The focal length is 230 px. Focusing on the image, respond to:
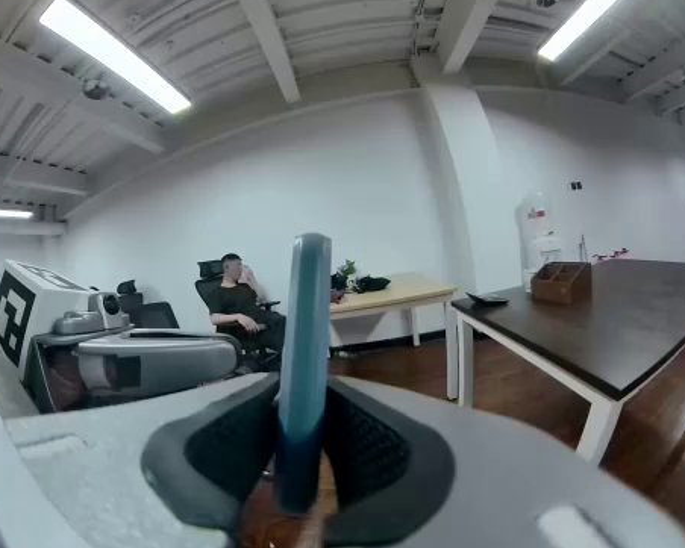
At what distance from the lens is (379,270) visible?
90.75 inches

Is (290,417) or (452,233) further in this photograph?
(452,233)

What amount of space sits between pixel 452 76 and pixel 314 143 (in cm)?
161.2

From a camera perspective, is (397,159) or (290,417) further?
(397,159)

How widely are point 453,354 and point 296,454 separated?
5.093ft

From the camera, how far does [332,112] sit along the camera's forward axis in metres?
2.092

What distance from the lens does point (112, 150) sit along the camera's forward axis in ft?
6.117

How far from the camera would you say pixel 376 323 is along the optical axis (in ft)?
7.726

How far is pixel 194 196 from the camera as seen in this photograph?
7.119 feet

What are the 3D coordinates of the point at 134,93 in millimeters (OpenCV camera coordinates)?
(-1926, -1794, 1266)

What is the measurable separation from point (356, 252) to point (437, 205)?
93.7cm

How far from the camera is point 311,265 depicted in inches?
3.79

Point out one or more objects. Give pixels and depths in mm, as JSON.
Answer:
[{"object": "utility knife", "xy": [306, 353], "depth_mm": 86}]

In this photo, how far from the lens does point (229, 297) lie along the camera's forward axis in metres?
1.799

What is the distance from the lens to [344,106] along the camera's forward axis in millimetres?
2084

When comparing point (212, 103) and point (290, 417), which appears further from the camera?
point (212, 103)

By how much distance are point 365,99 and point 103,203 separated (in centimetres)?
378.2

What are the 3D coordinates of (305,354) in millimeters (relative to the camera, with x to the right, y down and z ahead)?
(-14, 32, 86)
